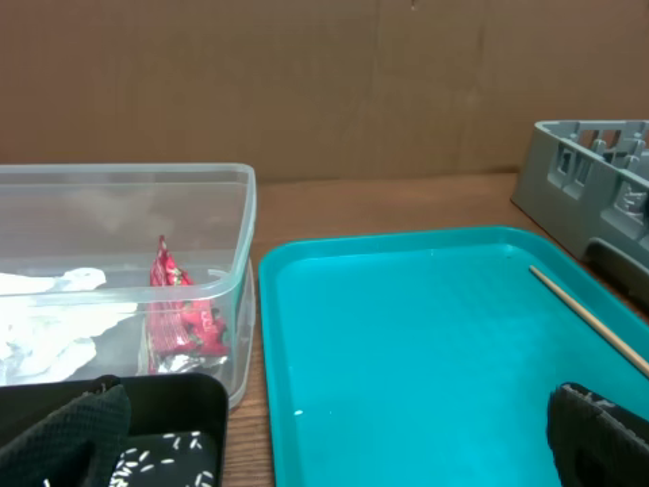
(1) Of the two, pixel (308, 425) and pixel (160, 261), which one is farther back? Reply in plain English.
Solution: That's pixel (160, 261).
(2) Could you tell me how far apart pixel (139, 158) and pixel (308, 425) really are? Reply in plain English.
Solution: Straight line: 433 millimeters.
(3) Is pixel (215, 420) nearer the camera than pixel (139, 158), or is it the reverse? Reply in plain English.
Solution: Pixel (215, 420).
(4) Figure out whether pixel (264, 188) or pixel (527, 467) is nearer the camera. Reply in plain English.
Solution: Pixel (527, 467), it seems.
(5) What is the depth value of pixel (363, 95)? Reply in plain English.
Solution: Roughly 566 millimeters from the viewpoint.
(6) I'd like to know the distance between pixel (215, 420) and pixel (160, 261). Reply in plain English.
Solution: Roughly 157 millimeters.
